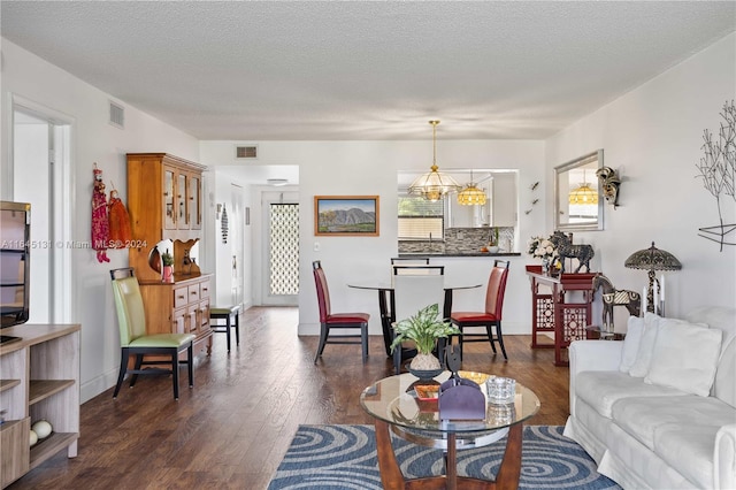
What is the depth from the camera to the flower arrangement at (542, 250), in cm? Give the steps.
Edge pixels: (527, 251), (556, 251)
Real size across the view ~ 30.0 cm
Apparent size = 556 - 527 = 29 px
Focal length ~ 570 px
Depth = focal length * real size / apparent size = 570 * 30.0 / 29 = 589.7 cm
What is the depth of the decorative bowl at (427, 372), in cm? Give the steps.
Edge pixels: (406, 365), (444, 370)
Real size across the view ~ 20.3 cm
Apparent size = sqrt((444 - 406)**2 + (370 - 365)**2) = 38 px
Depth = focal length * real size / apparent size = 570 * 20.3 / 38 = 304.5 cm
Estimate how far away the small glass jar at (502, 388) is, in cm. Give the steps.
Edge pixels: (486, 390), (516, 390)
Real size across the view ~ 14.2 cm
Apparent size = 516 - 486 = 30 px
Depth = focal length * real size / apparent size = 570 * 14.2 / 30 = 269.8 cm
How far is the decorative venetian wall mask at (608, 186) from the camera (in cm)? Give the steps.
Edge pixels: (604, 166), (616, 207)
Real size across the view ~ 38.2 cm
Apparent size = sqrt((616 - 604)**2 + (207 - 166)**2) = 43 px
Depth = focal length * real size / apparent size = 570 * 38.2 / 43 = 506.4 cm
